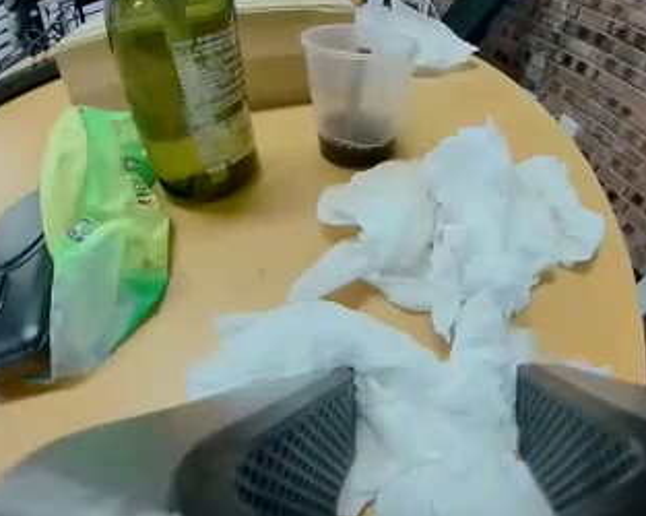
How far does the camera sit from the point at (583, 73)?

74.5 centimetres

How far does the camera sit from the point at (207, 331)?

13.5 centimetres

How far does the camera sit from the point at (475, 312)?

11.8 centimetres

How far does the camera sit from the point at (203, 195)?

17.5 centimetres

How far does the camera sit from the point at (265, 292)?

14.4 centimetres

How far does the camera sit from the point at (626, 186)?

74.4 centimetres

